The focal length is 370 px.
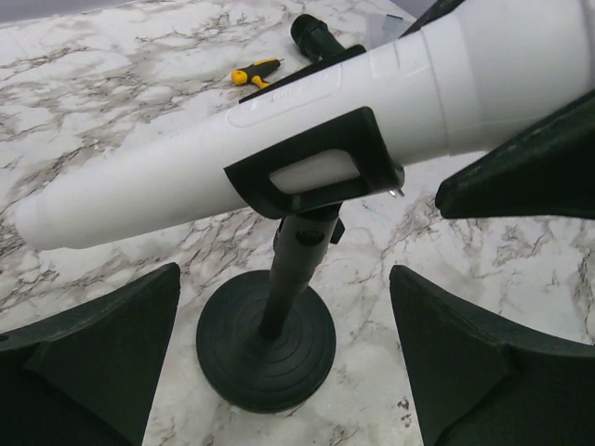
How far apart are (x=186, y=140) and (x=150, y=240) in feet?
0.788

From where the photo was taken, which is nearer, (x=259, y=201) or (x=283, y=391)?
(x=259, y=201)

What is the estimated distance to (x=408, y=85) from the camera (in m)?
0.087

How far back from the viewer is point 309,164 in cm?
10.0

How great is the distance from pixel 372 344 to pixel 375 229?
0.392 ft

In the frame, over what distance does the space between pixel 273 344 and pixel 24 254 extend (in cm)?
22.1

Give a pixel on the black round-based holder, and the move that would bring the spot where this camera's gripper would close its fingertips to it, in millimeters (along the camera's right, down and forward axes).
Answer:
[265, 344], offset (-21, 73, 137)

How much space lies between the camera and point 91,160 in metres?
0.363

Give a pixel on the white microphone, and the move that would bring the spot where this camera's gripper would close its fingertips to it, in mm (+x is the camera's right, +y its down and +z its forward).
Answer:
(186, 177), offset (-28, -34, -37)

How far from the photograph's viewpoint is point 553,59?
74mm

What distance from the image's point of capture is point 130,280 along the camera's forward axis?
12.02 inches

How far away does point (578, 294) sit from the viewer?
0.383 meters

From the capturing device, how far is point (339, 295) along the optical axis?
333 millimetres

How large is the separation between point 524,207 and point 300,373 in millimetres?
229

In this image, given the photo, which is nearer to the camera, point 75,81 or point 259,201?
point 259,201

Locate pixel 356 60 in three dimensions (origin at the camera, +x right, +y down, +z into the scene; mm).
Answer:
(15, -45, 97)

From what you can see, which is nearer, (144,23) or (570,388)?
(570,388)

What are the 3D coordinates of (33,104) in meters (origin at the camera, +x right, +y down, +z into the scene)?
(-0.288, -0.133, 0.388)

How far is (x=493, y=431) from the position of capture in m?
0.072
